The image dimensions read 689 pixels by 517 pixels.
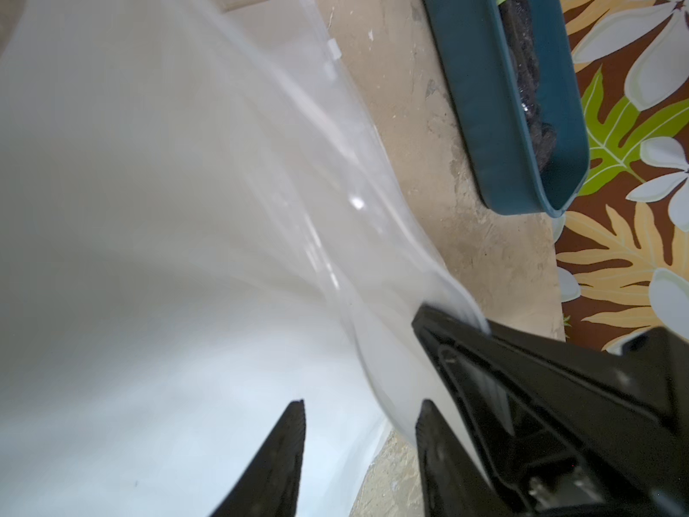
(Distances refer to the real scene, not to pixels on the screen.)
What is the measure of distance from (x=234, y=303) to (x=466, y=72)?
0.30 meters

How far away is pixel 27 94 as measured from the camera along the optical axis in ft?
0.41

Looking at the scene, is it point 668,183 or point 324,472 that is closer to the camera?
point 324,472

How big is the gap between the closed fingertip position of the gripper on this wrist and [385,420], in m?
0.15

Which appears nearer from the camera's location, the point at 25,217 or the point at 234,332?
the point at 25,217

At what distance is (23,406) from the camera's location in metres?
0.12

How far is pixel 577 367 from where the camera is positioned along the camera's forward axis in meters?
0.09

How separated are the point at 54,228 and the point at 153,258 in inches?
1.38

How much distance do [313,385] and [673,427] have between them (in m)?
0.17

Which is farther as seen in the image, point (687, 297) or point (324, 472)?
point (687, 297)

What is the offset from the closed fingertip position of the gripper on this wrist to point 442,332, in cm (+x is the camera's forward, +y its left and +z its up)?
(1.6, -3.1, 2.2)

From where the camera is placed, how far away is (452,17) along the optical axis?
0.27 meters

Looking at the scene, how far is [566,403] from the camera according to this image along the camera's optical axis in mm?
84

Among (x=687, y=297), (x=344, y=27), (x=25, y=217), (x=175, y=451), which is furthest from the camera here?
(x=687, y=297)

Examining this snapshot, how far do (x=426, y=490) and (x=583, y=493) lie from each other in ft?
0.16

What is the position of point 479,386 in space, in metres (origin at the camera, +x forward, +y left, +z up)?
(0.118, -0.057, -0.050)

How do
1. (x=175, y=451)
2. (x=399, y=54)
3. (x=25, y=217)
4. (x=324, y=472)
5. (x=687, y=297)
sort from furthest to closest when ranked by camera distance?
(x=687, y=297) → (x=399, y=54) → (x=324, y=472) → (x=175, y=451) → (x=25, y=217)

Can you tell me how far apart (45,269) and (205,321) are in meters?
0.06

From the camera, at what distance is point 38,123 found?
0.13 metres

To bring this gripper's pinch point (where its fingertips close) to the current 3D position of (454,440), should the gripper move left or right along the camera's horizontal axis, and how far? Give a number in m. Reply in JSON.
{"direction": "right", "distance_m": 0.022}

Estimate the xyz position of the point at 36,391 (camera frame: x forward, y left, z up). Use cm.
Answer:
(12.4, 12.0, -4.9)

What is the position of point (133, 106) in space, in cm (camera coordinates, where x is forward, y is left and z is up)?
(14.5, 10.0, 6.8)

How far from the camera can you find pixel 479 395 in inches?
4.65

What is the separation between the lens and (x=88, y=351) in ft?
0.43

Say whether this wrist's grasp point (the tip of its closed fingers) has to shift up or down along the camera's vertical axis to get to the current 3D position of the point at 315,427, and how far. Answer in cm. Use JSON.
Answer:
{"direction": "down", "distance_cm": 5.4}

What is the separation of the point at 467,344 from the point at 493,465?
0.05 metres

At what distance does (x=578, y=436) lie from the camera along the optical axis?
0.08m
